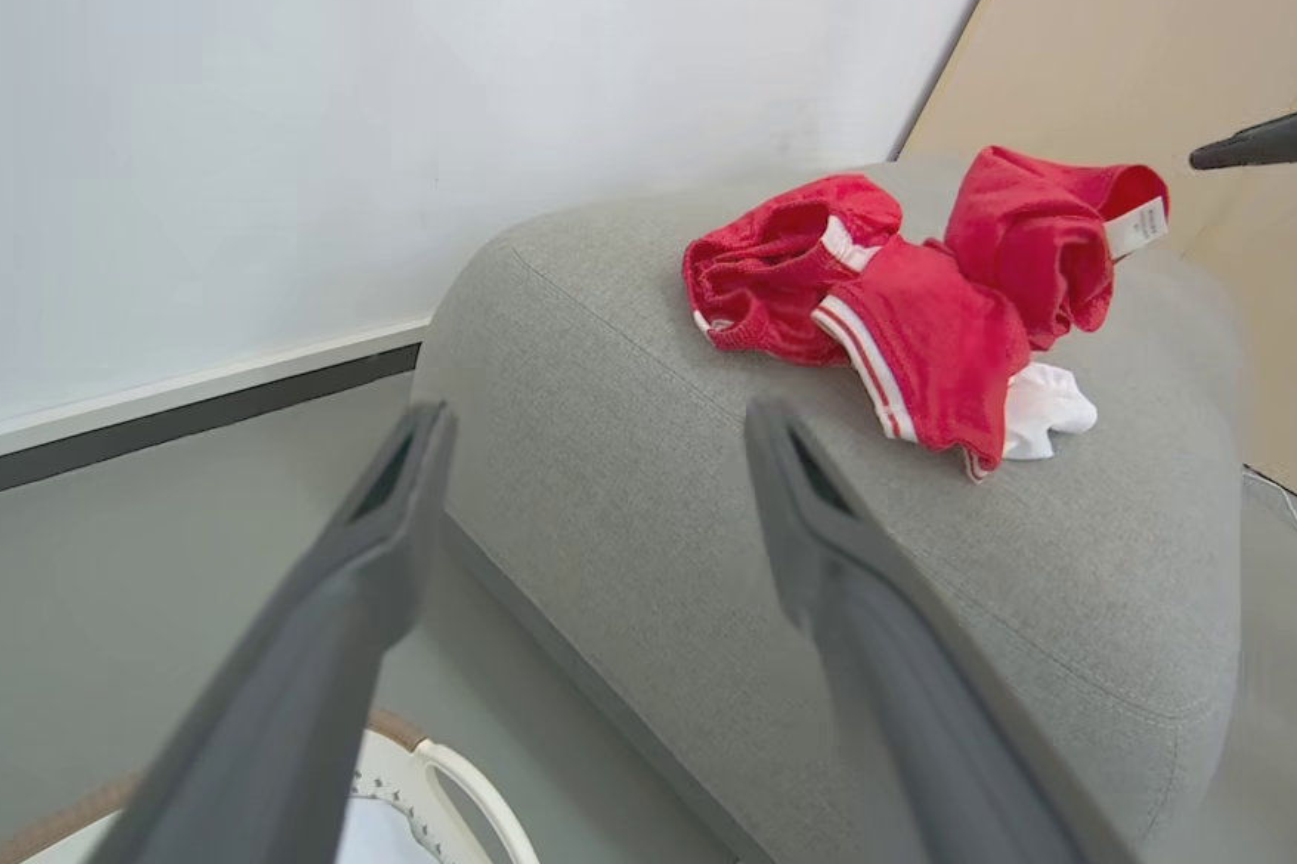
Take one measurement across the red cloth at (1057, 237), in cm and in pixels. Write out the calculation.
True span ~ 9.9 cm
Edges: (963, 181), (1113, 271)
Span in pixels = sqrt((1113 - 963)**2 + (271 - 181)**2) = 175 px
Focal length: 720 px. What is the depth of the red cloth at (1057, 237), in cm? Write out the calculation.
Depth = focal length * true span / span in pixels = 720 * 9.9 / 175 = 40.7 cm
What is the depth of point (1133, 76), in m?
1.22
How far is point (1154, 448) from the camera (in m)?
0.47
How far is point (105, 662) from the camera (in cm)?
51.7
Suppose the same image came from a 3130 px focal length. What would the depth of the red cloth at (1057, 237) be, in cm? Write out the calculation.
Depth = focal length * true span / span in pixels = 3130 * 9.9 / 175 = 177.1 cm
